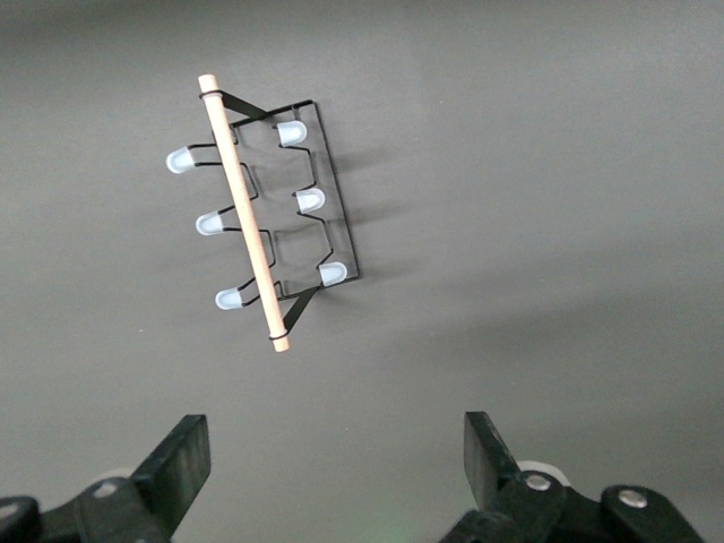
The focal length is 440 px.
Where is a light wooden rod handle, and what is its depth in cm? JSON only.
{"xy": [207, 82], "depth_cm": 36.7}
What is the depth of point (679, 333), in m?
0.57
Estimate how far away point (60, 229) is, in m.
0.58
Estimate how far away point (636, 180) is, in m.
0.53
